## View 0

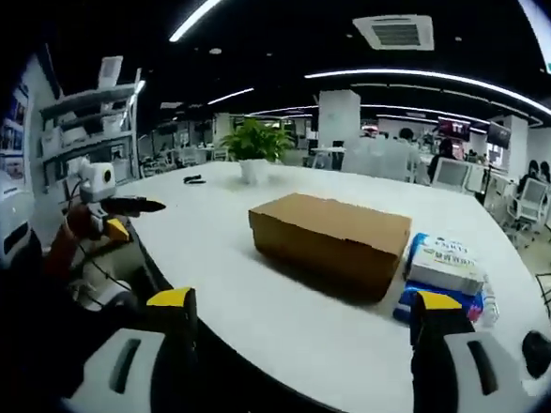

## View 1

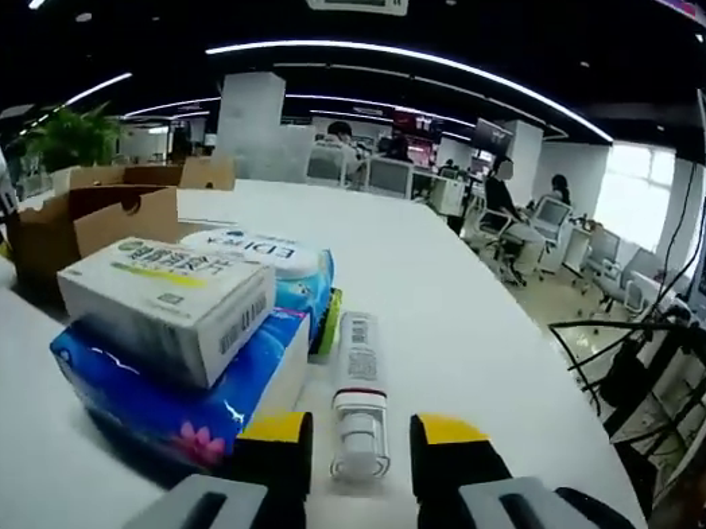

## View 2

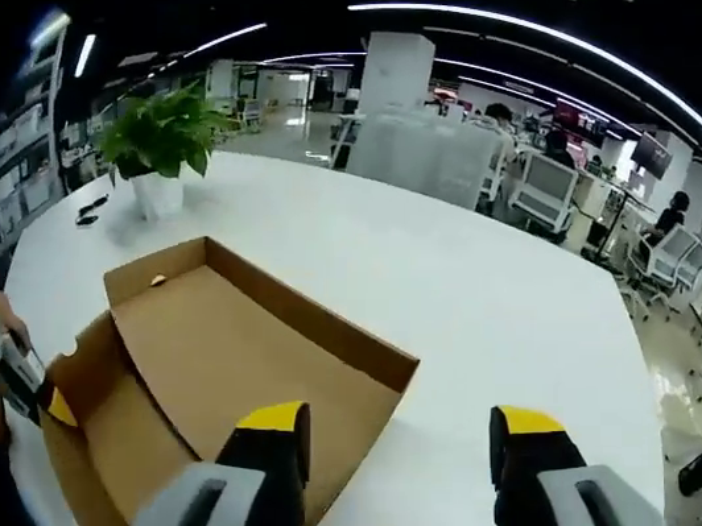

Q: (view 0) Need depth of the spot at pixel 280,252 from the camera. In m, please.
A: 0.376 metres
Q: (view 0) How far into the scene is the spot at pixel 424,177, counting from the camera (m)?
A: 2.216 metres
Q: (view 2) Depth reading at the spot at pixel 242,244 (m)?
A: 0.501 metres
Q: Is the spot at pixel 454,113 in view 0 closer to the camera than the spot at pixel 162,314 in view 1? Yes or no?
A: no
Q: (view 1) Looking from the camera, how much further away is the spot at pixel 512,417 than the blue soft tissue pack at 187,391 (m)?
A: 0.078 metres
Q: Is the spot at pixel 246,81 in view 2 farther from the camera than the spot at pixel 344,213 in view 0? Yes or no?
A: yes
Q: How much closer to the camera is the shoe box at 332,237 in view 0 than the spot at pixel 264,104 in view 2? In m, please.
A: 5.121 metres
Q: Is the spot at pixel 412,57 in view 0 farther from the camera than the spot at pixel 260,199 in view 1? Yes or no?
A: yes
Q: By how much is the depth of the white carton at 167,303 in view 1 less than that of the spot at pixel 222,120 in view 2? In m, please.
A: 0.481 metres
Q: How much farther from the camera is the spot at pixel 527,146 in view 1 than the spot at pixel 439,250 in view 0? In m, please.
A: 4.653 metres
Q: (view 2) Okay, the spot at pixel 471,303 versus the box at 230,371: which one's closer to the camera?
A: the box at 230,371
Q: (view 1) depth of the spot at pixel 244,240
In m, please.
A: 0.214 metres
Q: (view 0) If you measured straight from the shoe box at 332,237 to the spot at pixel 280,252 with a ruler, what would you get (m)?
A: 0.124 metres
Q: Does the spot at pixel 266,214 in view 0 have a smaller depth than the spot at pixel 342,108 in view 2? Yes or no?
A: yes
